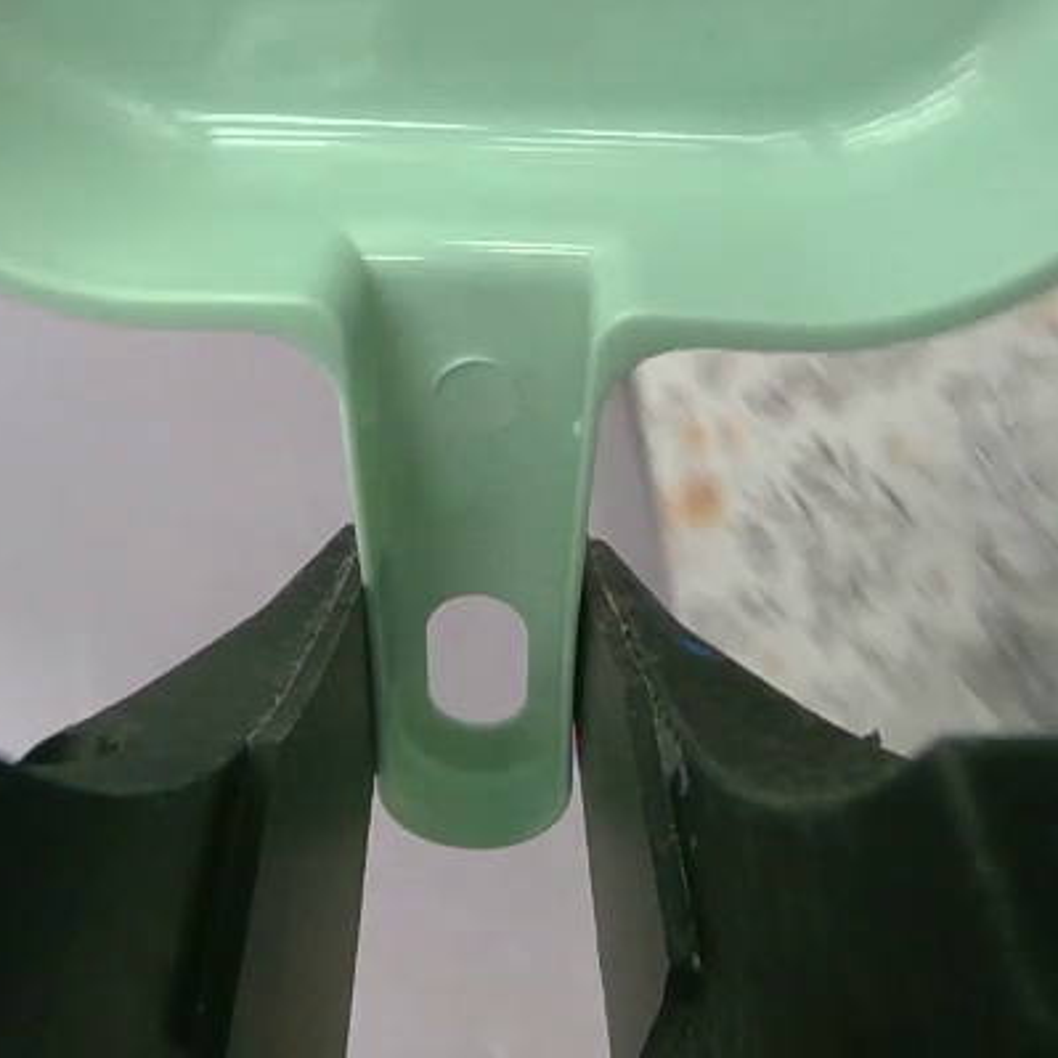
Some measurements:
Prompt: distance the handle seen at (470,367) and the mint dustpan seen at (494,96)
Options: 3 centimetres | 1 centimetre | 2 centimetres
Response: 3 centimetres

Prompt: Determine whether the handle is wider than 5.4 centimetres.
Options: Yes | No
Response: No

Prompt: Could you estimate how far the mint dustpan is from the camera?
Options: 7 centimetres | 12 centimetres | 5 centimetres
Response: 12 centimetres

